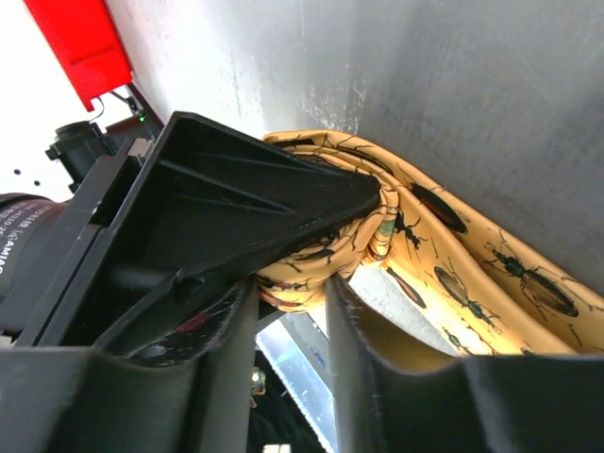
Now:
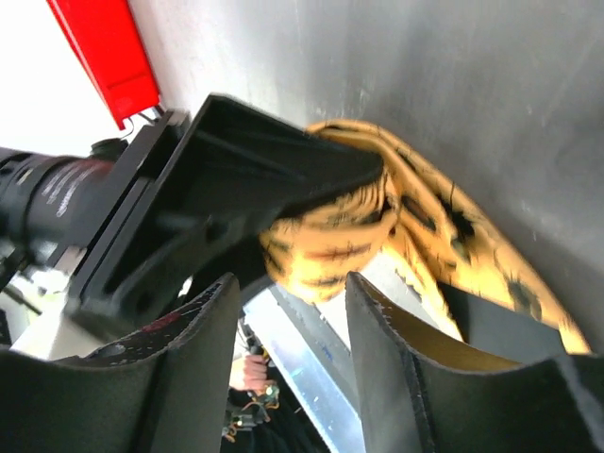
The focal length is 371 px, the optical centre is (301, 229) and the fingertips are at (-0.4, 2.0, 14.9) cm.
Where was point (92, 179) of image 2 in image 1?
[37, 228]
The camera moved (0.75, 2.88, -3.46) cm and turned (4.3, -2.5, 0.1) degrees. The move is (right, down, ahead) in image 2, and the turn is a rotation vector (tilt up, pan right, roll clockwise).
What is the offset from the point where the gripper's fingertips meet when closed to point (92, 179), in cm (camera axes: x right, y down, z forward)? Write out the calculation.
Match in image 1: (37, 228)
Lens distortion: small
With the camera's turn undone = (37, 228) rotated by (-4.3, 2.5, -0.1) degrees = (60, 256)
Shift in y = 256 - 179 = 77 px
Pixels from centre = 256 - 229 = 27 px
Depth = (focal length * move down - pixels from centre * move ahead) / shift = (371 * 2.88 - 27 * (-3.46)) / 77 = (1068.48 - (-93.42)) / 77 = 1161.9 / 77 = 15.1 cm
Right of the camera = (x - centre x) * depth / focal length = (92 - 301) * 15.1 / 371 = -8.5 cm
Down from the camera = (y - centre y) * depth / focal length = (179 - 229) * 15.1 / 371 = -2.0 cm
Offset = (right, down, depth) - fingertips = (-8.5, -2.0, 15.1) - (-0.4, 2.0, 14.9) = (-8.1, -4.0, 0.2) cm
Would the fingertips close on that exact spot? no
